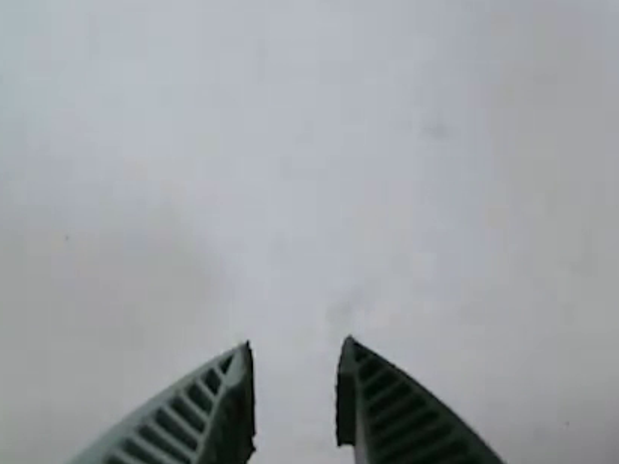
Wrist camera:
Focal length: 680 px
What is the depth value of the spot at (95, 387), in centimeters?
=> It's about 17.4 cm away.
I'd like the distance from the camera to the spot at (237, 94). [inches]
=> 7.5 in.
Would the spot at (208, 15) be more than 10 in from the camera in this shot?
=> no
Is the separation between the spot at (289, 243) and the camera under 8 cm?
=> no
